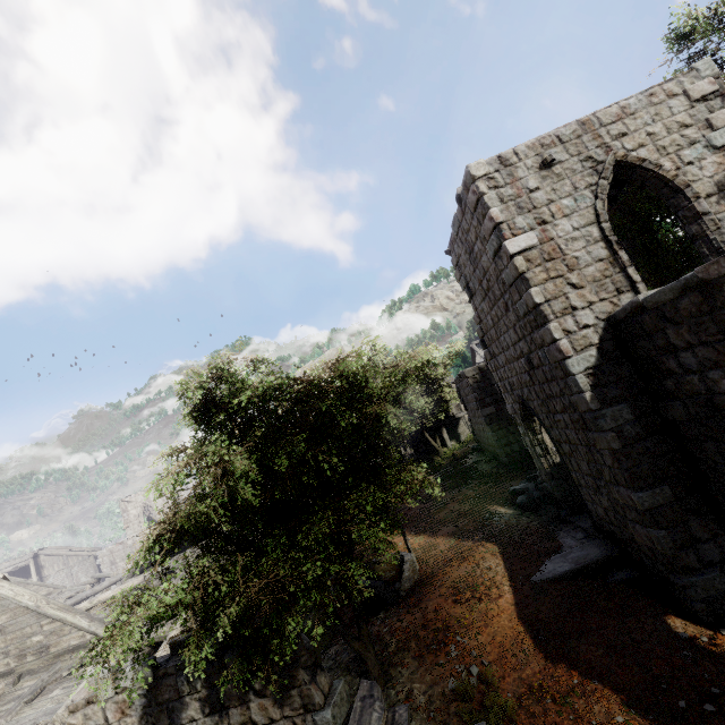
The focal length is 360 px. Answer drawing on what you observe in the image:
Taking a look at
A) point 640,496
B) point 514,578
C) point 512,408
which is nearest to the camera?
point 640,496

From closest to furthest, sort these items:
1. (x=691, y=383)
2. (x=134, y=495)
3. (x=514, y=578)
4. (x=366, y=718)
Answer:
(x=366, y=718)
(x=691, y=383)
(x=514, y=578)
(x=134, y=495)

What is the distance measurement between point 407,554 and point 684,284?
10.3 m

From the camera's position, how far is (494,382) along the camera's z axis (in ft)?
59.7

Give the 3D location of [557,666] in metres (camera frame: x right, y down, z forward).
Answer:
(3.66, 5.69, 6.79)

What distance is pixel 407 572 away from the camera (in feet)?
35.8

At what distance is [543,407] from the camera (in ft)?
33.0

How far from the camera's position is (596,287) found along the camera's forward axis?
7.85 metres

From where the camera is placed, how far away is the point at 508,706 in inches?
248

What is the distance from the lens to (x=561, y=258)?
26.4 ft

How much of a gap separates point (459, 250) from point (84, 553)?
191 feet

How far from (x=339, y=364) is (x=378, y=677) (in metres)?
6.87

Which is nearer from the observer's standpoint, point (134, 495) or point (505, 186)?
point (505, 186)

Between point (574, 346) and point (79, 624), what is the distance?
16386mm

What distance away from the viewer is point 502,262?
8.83 meters

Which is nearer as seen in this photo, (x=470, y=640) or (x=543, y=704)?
(x=543, y=704)

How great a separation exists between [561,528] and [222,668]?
988 cm

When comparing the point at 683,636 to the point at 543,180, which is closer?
the point at 683,636

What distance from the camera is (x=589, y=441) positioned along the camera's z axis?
8.21m

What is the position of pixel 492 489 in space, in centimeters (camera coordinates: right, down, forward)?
(566, 556, 1581)

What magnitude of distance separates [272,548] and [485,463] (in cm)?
1534

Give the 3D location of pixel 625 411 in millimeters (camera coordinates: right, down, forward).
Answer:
(5361, 1003, 7379)

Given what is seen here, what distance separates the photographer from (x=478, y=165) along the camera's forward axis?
8.57 metres
